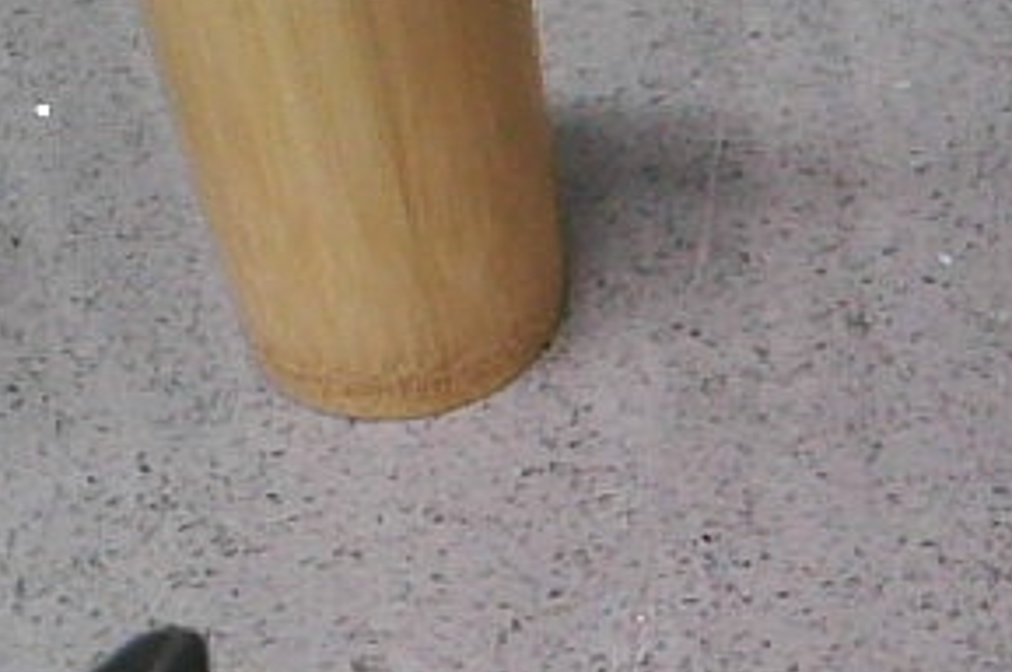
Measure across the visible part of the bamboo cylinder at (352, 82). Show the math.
Real span: about 7.4 cm
Opposite edges: (179, 135), (534, 27)
Apparent span = sqrt((534 - 179)^2 + (135 - 27)^2) = 371 px
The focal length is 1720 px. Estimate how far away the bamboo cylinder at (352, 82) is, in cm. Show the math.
Distance from the camera = focal length * real span / apparent span = 1720 * 7.4 / 371 = 34.3 cm
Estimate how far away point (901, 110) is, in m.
0.48
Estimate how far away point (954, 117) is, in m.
0.48
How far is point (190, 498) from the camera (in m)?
0.38
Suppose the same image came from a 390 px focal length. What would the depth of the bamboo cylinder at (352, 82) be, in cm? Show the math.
Distance from the camera = focal length * real span / apparent span = 390 * 7.4 / 371 = 7.8 cm
